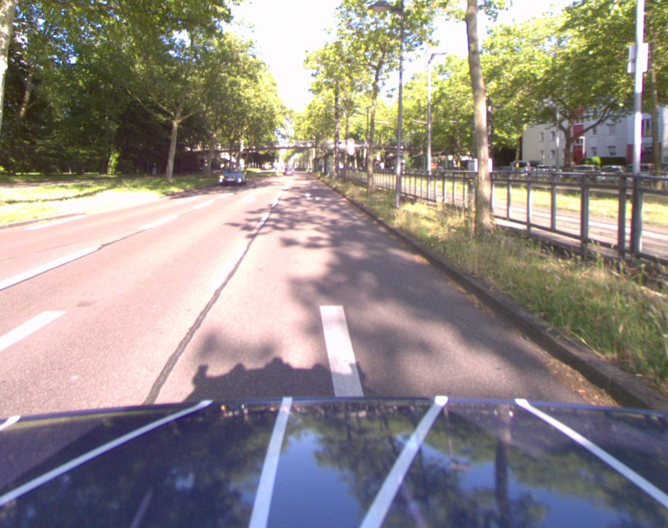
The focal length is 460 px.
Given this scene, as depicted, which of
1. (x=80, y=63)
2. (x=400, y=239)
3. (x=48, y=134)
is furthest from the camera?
(x=80, y=63)

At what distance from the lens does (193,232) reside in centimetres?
1153

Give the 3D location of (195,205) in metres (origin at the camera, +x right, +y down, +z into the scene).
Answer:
(-5.94, -2.44, 18.83)

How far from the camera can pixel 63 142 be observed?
98.3 ft

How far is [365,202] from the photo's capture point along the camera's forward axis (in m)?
15.8

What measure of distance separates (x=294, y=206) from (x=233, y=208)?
2.42m

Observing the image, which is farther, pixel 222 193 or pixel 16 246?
pixel 222 193

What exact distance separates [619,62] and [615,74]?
159 centimetres

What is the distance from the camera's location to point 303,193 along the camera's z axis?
25.2 metres

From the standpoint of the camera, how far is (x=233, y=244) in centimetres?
966

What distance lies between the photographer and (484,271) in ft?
20.5

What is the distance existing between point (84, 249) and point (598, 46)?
88.9 feet

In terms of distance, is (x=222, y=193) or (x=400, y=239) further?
(x=222, y=193)

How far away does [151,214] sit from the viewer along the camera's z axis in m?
15.7

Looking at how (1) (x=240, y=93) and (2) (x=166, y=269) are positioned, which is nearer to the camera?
(2) (x=166, y=269)

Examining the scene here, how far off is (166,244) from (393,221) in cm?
539

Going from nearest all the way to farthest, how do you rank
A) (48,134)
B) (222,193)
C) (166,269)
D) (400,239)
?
1. (166,269)
2. (400,239)
3. (222,193)
4. (48,134)

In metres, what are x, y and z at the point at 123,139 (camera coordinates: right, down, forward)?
(-21.87, -12.59, 43.62)

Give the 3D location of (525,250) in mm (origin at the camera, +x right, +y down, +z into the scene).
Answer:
(2343, -207, 6028)

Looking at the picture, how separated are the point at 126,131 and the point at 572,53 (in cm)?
4121

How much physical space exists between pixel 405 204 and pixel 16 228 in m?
11.3

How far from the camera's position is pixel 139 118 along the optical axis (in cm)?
4429

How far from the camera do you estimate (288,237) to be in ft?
34.4
